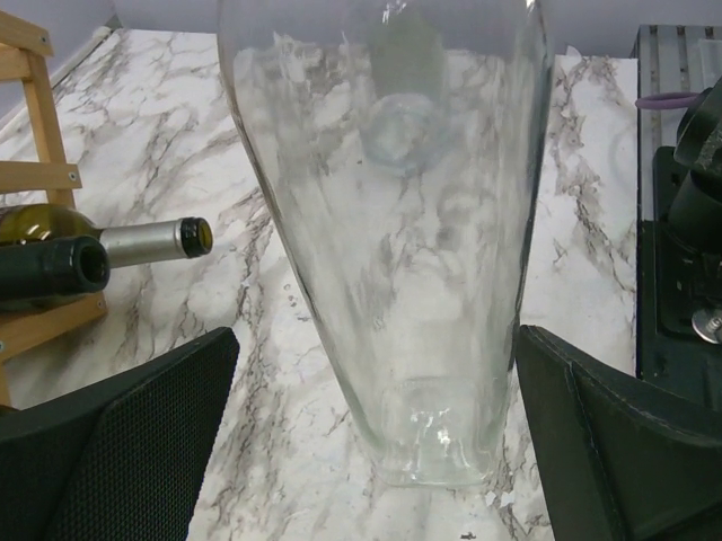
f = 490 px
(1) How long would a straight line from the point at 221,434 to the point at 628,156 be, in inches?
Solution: 16.8 in
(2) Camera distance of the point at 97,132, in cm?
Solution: 58.9 cm
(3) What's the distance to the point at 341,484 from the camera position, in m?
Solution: 0.314 m
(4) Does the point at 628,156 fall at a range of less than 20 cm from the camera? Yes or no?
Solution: no
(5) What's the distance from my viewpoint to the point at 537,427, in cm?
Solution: 12.5 cm
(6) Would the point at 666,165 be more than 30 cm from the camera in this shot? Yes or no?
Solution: yes
